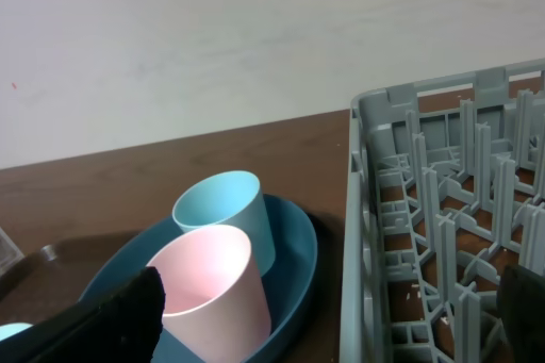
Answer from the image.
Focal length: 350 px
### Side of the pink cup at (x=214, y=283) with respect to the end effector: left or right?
left

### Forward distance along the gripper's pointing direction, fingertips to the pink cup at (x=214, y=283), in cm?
roughly 12.7cm

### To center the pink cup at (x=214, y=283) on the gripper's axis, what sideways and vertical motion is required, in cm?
left: 8.2cm; down: 11.4cm

